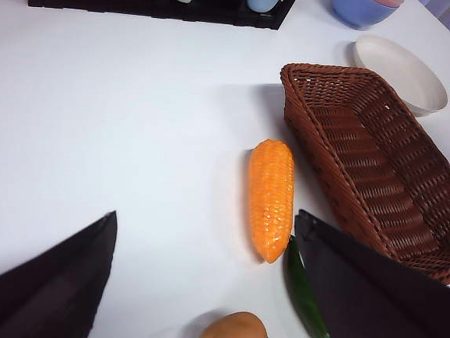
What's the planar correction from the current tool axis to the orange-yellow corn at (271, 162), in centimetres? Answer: 7 centimetres to the right, 7 centimetres down
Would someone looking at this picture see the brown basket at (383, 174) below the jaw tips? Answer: No
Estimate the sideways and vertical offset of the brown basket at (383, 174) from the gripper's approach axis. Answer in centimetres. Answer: 23 centimetres to the right, 12 centimetres down
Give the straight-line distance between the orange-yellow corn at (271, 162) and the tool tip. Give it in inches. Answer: Around 10 inches
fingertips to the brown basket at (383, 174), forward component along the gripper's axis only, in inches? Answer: Around 12 inches
